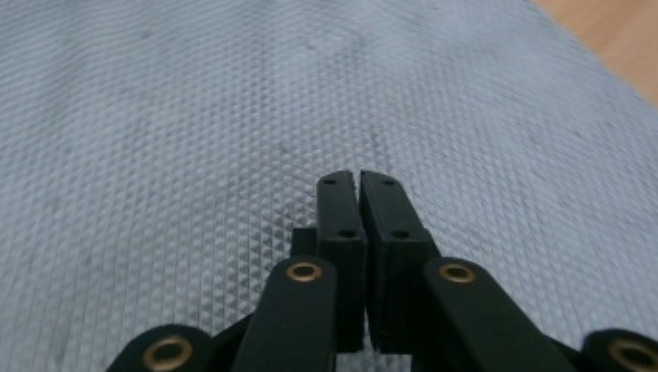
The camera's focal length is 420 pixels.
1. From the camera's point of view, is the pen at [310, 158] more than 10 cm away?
I can't spot any pen.
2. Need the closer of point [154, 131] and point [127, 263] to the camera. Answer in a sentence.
Point [127, 263] sits closer.
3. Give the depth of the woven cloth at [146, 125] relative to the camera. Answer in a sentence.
It's 15.1 cm away.
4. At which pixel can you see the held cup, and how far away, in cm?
This photo doesn't show any held cup.
